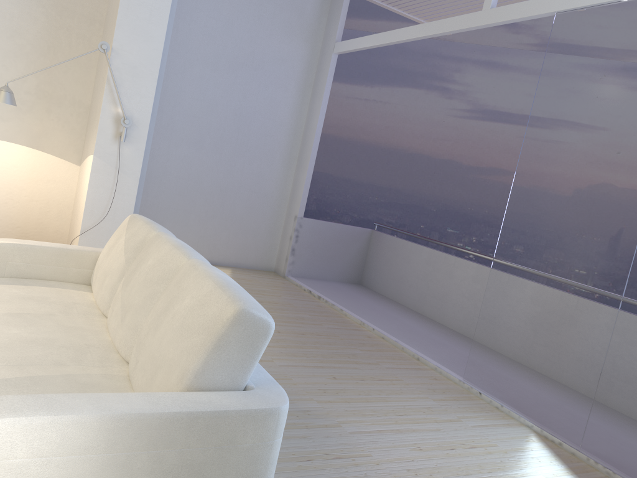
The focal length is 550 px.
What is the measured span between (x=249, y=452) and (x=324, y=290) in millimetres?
4707

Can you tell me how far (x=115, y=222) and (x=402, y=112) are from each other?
655 centimetres

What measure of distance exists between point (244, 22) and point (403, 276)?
136 inches

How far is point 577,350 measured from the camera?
337cm

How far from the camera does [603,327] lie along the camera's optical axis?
10.7 feet

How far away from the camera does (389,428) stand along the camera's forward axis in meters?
3.07

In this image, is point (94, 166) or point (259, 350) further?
point (94, 166)

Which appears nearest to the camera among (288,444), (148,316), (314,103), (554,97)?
(148,316)

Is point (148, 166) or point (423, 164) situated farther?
point (423, 164)

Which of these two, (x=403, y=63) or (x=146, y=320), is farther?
(x=403, y=63)

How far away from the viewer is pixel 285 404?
170 cm

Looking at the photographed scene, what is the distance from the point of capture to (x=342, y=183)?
32.9 ft

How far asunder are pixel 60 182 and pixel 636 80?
4274 mm

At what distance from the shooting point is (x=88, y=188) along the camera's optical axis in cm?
405

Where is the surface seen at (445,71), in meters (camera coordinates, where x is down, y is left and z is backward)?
(-2.83, -2.16, -9.35)

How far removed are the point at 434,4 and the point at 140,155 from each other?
4007 millimetres

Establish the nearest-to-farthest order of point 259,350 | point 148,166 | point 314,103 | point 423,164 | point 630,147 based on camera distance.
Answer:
point 259,350, point 630,147, point 148,166, point 314,103, point 423,164

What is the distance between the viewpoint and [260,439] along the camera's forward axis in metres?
1.65

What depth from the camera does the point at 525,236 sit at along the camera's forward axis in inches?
150

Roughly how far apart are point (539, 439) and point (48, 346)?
2.83 m

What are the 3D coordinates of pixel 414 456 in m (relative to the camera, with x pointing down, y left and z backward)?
(1.10, -0.49, -2.80)

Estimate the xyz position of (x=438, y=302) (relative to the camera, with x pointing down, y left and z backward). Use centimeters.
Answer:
(70, -131, -603)

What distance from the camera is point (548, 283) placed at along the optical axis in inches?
142
